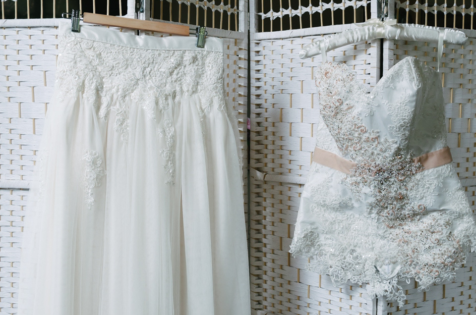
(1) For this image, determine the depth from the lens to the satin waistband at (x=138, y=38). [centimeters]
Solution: 146.6 cm.
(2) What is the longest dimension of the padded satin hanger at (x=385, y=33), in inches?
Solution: 15.5 in.
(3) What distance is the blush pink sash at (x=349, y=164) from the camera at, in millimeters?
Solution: 1525 mm.
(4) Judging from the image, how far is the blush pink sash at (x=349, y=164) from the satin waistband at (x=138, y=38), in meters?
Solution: 0.577 m.
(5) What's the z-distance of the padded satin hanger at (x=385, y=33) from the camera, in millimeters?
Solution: 1514 mm.
